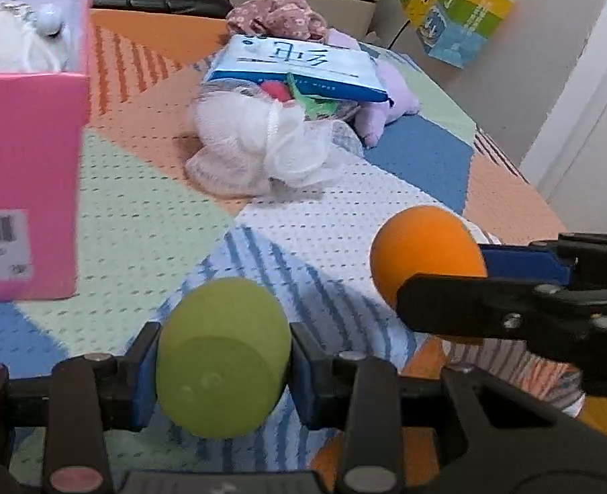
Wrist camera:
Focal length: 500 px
**Question:** How far away does the spot at pixel 438,294 sit from the point where this was shot, in cm? Round it.
**Answer:** About 15 centimeters.

**Question:** Calculate the distance from the spot at pixel 313,117 to the spot at pixel 64,119. Report lengths in cm. Round it.
**Answer:** Estimated: 20 centimeters.

**Question:** the depth at the spot at pixel 276,3, in cm? Round it.
**Answer:** The camera is 38 centimeters from the spot at pixel 276,3.

